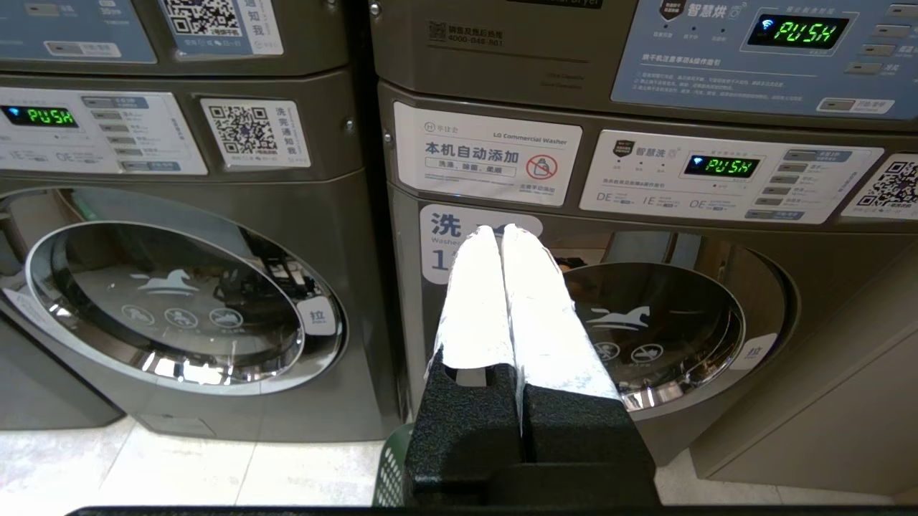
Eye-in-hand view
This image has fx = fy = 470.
I need the length of the numbered instruction sticker near (470, 155). Probably 19 centimetres.
Which is closer: the numbered instruction sticker near (470, 155), the green laundry basket? The numbered instruction sticker is closer.
